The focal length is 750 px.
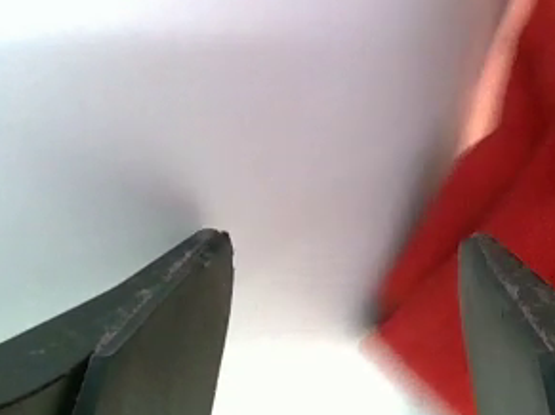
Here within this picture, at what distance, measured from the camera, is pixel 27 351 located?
0.311ft

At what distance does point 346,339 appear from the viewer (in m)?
0.241

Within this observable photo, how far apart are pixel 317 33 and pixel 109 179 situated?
0.187 feet

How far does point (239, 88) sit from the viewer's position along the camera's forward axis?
0.160 metres

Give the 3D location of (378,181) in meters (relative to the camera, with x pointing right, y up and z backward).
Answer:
(0.029, 0.007, -0.210)

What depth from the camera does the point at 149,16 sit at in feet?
0.448

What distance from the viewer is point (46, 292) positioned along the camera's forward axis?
15.1 centimetres

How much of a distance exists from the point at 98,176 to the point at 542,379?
0.297 feet

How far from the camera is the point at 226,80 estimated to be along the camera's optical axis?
0.157 meters

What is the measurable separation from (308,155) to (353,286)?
0.191ft

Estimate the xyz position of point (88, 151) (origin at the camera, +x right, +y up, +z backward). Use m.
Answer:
(-0.034, 0.011, -0.142)

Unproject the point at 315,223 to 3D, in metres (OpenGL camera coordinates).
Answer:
(0.011, -0.004, -0.200)

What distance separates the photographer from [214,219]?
174 mm

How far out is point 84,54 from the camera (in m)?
0.132

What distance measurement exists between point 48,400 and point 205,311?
0.229 feet

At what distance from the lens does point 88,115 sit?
0.138m

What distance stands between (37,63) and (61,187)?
2.5 cm
